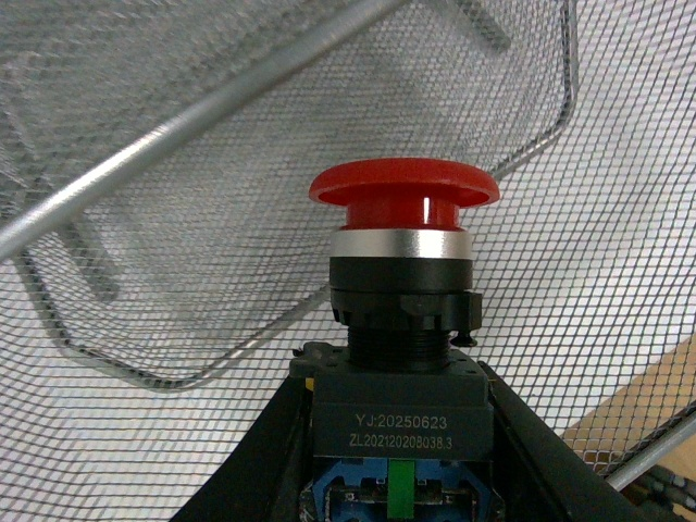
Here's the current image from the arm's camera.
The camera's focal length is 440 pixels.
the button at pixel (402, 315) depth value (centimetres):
8
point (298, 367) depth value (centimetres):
9
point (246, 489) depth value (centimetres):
6
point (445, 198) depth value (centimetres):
8
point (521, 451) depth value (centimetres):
7
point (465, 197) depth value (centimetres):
8
